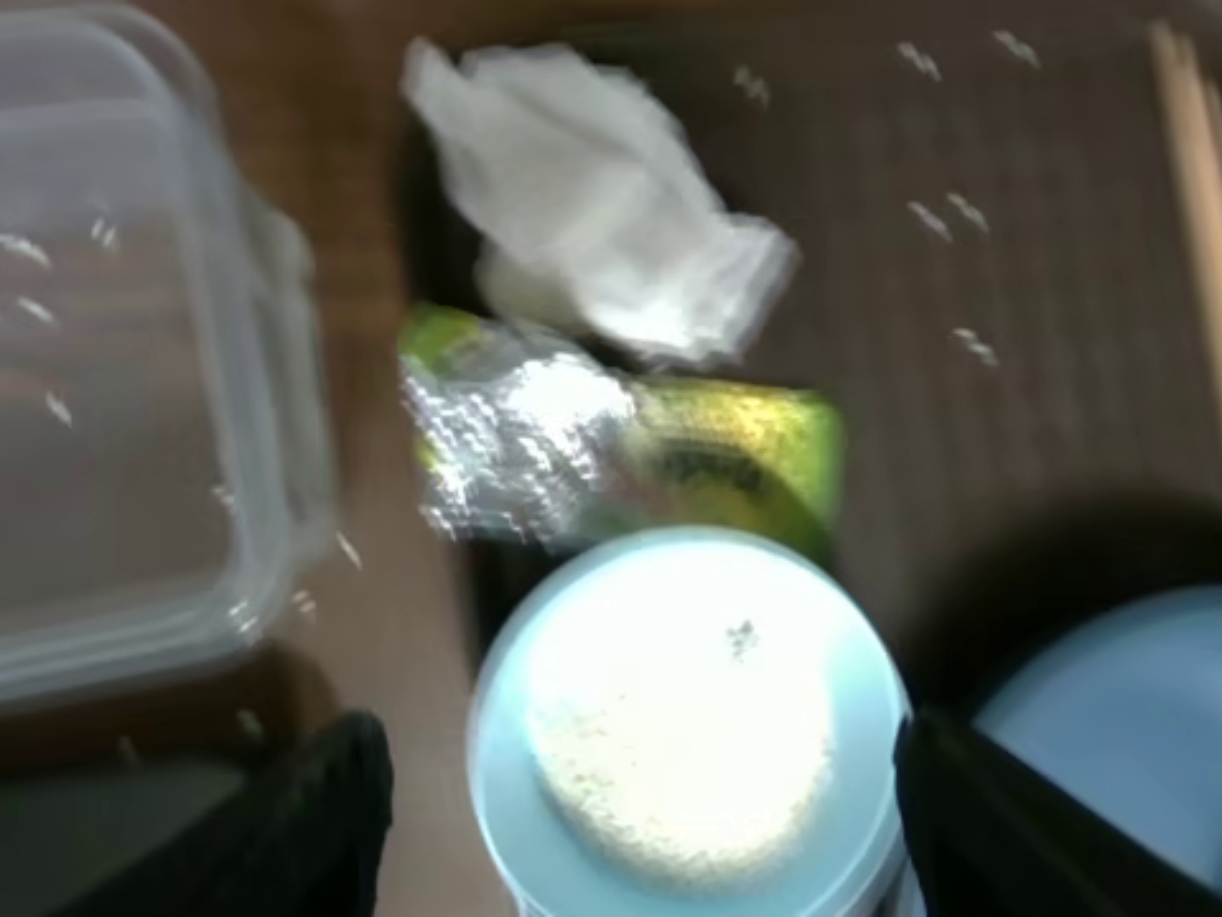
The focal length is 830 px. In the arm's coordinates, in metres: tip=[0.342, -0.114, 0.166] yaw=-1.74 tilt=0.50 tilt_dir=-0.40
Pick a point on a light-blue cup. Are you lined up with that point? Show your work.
Light-blue cup: at (696, 564)
Where the gripper would land: (583, 600)
Error right in the image ≈ 0.032 m
Error up in the image ≈ 0.009 m
Image right, in the arm's axes = (cos(yaw), sin(yaw)) = (cos(-1.74), sin(-1.74)) = (-0.168, -0.986)
Image up, in the arm's axes = (-sin(yaw), cos(yaw)) = (0.986, -0.168)
Move = error right × image right + error up × image up = 0.032 × (-0.168, -0.986) + 0.009 × (0.986, -0.168) = (0.003, -0.033) m
Goal = tip + move = (0.342, -0.114) + (0.003, -0.033) = (0.345, -0.147) m
Length of the move = √(0.003² + (-0.033)²) = 0.033 m
Lined up (within 0.02 m)? 0.033 ≥ 0.02, so no
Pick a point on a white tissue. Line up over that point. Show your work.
White tissue: at (622, 258)
Where the gripper would land: (583, 600)
Error right in the image ≈ 0.012 m
Error up in the image ≈ 0.097 m
Image right, in the arm's axes = (cos(yaw), sin(yaw)) = (cos(-1.74), sin(-1.74)) = (-0.168, -0.986)
Image up, in the arm's axes = (-sin(yaw), cos(yaw)) = (0.986, -0.168)
Move = error right × image right + error up × image up = 0.012 × (-0.168, -0.986) + 0.097 × (0.986, -0.168) = (0.094, -0.028) m
Goal = tip + move = (0.342, -0.114) + (0.094, -0.028) = (0.436, -0.142) m
Length of the move = √(0.094² + (-0.028)²) = 0.098 m
Lined up before moving (within 0.02 m)? 0.098 ≥ 0.02, so no
